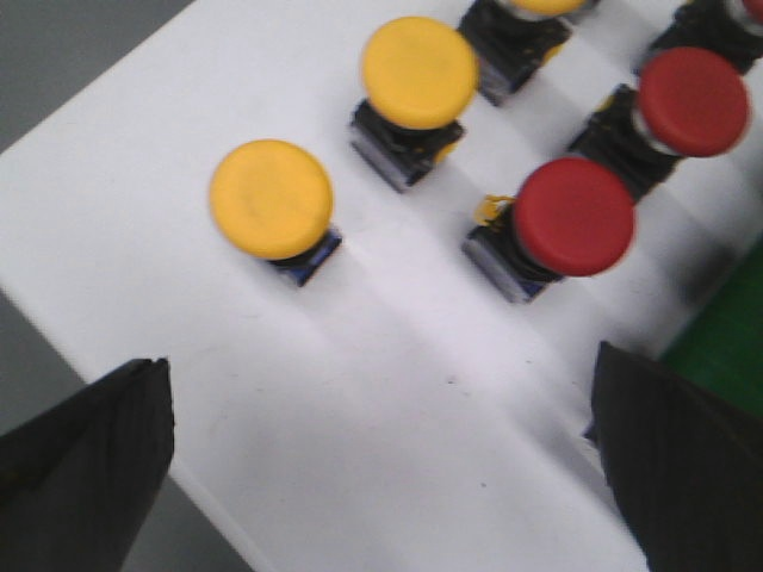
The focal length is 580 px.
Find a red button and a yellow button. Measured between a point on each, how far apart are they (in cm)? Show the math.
Red button: at (574, 209), depth ≈ 18.2 cm
Yellow button: at (420, 64), depth ≈ 18.6 cm
Gap across the image ≈ 6.6 cm
Depth gap = 18.6 - 18.2 = 0.4 cm
Straight-line distance = √(gap across the image² + depth gap²) = √(6.6² + 0.4²) = 6.6 cm
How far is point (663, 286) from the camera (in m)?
0.256
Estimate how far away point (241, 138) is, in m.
0.254
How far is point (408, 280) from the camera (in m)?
0.248
